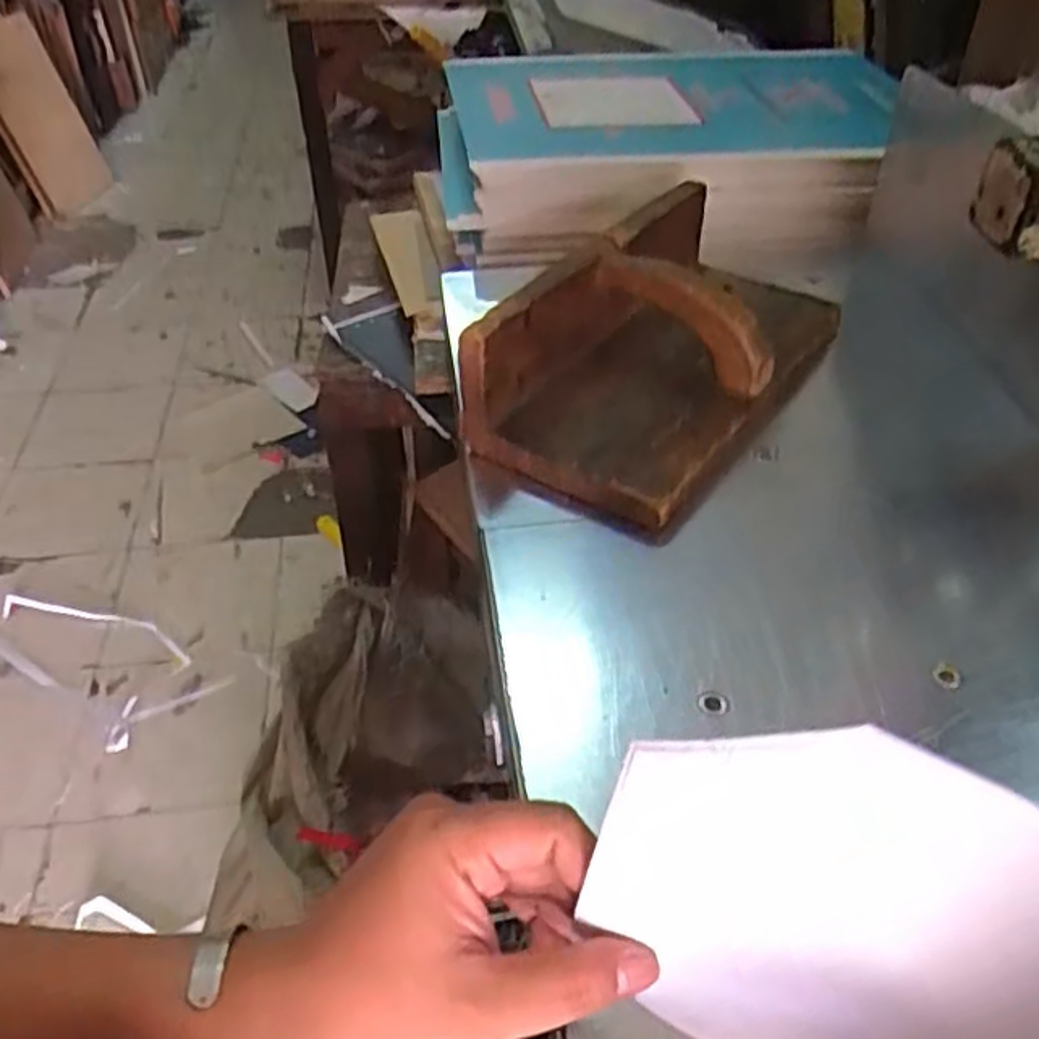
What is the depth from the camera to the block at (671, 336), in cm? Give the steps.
Opposite edges: (705, 188), (469, 453)
Physical size across the line of sight: about 26.7 cm
Apparent size = sqrt((705 - 469)^2 + (453 - 188)^2) = 355 px
Focal length: about 910 px
Distance from the camera = focal length * physical size / apparent size = 910 * 26.7 / 355 = 68.4 cm
